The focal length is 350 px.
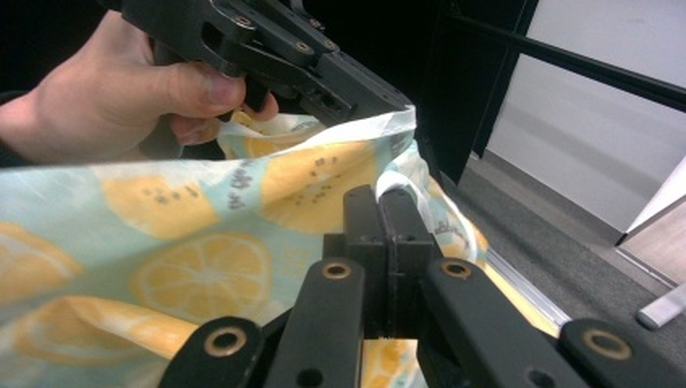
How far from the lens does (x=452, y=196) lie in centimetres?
169.7

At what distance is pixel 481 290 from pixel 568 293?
151.7 centimetres

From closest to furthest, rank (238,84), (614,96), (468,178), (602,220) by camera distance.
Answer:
(238,84) → (614,96) → (602,220) → (468,178)

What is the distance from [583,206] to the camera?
61.58 inches

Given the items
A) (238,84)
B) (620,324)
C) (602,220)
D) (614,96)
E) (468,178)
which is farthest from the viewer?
(468,178)

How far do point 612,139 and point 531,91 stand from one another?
1.322 feet

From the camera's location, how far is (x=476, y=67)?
4.332 ft

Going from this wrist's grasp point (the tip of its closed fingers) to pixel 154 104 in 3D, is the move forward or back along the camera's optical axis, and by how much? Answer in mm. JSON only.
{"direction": "forward", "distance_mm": 41}

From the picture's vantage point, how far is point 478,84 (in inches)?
52.83

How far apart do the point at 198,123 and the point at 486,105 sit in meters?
1.360

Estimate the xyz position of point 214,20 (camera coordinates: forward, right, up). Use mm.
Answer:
(127, -46, 63)

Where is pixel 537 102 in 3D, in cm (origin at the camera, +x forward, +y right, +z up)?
(161.6, 90.4, 42.0)

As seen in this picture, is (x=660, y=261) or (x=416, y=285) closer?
(x=416, y=285)

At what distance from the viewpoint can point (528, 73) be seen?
1.619 m

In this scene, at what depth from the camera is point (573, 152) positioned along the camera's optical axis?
1.536m

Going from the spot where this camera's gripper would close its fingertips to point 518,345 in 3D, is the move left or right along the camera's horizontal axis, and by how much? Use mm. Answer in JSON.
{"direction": "right", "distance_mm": 18}

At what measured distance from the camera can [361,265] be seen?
0.263ft

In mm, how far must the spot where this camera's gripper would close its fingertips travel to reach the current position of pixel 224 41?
85

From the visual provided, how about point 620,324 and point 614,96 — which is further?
point 614,96

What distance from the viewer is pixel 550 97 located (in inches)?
61.28

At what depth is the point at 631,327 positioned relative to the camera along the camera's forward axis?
1.201 m

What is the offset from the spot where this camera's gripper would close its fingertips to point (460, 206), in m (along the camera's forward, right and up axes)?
(1.531, 0.542, -0.053)

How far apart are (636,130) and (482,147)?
713 millimetres

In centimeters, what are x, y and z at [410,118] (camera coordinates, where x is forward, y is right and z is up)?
(16.1, 3.1, 3.4)

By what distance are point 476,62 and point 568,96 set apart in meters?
0.499

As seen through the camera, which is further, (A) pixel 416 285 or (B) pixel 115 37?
(B) pixel 115 37

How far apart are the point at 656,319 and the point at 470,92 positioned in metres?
1.009
